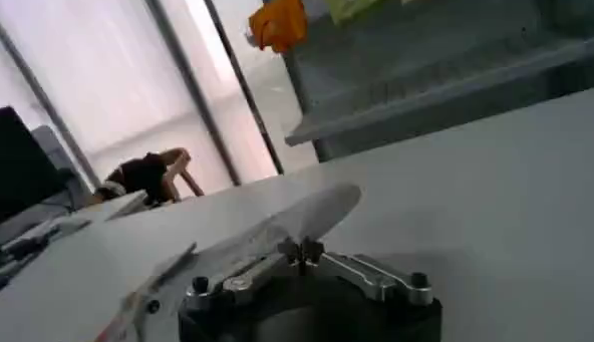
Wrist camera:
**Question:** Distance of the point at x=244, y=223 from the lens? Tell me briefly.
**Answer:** Somewhere near 51 cm.

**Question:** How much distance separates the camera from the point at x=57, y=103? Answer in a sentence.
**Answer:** Its depth is about 233 cm.

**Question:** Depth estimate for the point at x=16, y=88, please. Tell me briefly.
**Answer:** Depth: 235 cm.

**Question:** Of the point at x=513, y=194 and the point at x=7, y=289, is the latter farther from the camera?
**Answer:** yes

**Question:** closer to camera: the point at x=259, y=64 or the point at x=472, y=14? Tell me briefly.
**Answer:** Going with the point at x=472, y=14.

